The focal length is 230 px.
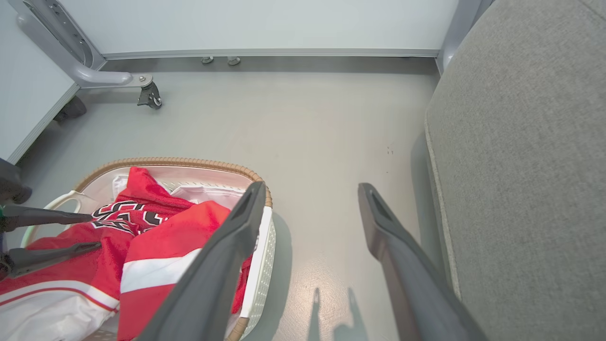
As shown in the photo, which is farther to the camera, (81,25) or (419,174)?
(81,25)

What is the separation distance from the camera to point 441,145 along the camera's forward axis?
1.019 feet

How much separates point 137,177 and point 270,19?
0.440 meters

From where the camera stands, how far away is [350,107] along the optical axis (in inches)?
22.13

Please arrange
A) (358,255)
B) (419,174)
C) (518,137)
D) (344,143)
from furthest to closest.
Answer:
(344,143) → (419,174) → (358,255) → (518,137)

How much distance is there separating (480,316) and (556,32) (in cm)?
24.7

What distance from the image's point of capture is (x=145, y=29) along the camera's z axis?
57.7cm

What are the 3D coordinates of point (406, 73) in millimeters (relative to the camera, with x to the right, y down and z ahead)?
(276, -252, 606)

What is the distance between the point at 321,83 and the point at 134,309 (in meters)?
0.580

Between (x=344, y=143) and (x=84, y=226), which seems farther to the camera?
(x=344, y=143)

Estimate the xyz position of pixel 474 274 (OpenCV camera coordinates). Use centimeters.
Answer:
(16.6, 10.1, 21.9)

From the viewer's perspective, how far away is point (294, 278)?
371 millimetres

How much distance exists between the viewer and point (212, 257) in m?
0.070

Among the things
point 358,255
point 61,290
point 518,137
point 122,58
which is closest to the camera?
point 518,137

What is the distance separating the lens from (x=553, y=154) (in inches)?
5.97

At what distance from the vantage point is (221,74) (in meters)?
0.679

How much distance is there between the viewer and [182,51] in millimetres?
622

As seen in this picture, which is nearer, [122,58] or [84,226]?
[84,226]

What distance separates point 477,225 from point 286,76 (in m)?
0.570

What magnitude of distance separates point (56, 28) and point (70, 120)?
0.780 feet

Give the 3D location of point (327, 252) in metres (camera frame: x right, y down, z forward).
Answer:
(0.043, 0.138, 0.389)

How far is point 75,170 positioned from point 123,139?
0.416 ft

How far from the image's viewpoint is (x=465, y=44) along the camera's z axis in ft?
0.924
